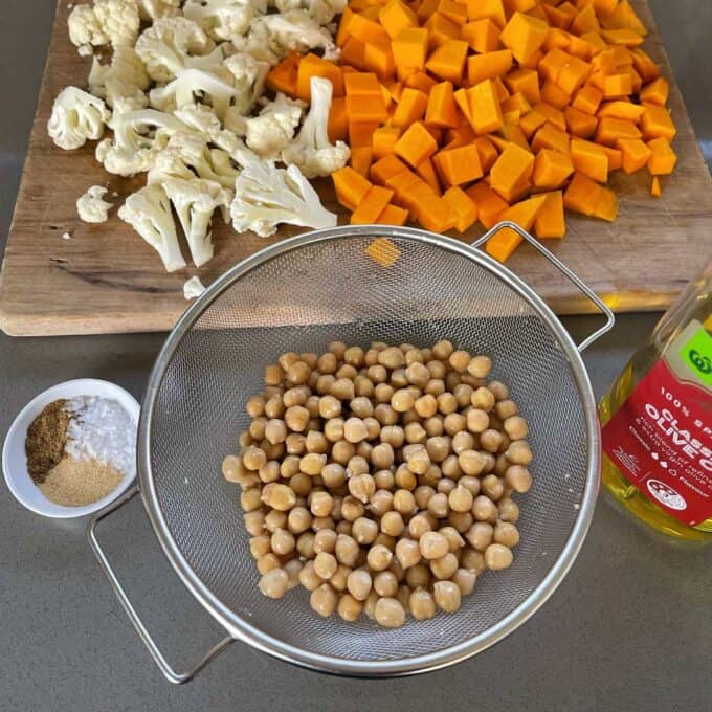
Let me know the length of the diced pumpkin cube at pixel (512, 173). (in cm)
3.2cm
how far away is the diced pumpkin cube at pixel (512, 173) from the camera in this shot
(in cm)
65.7cm
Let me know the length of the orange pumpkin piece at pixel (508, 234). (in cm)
4.5cm
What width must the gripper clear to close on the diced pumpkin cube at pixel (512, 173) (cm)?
2.3cm
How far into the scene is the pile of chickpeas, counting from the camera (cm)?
57.4cm
